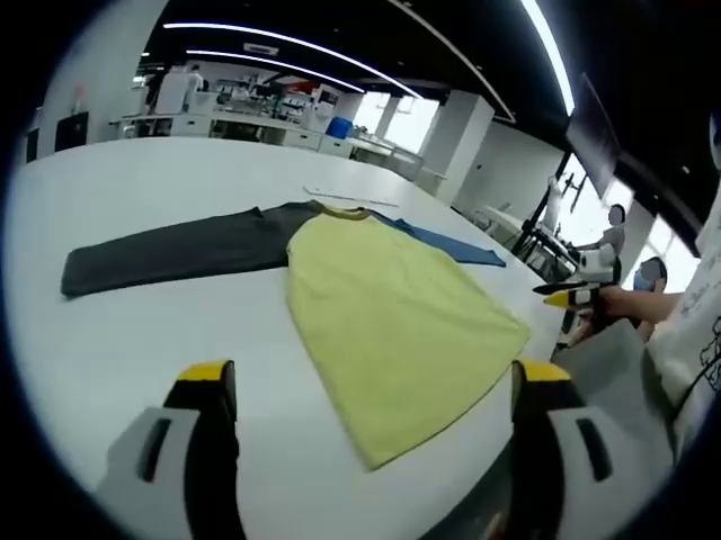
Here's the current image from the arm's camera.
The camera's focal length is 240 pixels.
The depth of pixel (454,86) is 3.69 m.
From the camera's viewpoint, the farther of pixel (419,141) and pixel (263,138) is pixel (419,141).
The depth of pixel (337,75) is 5.36 m.
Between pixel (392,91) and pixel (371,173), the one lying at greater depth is pixel (392,91).
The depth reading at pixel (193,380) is 0.07 m.
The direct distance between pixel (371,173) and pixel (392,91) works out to 6.64 m.
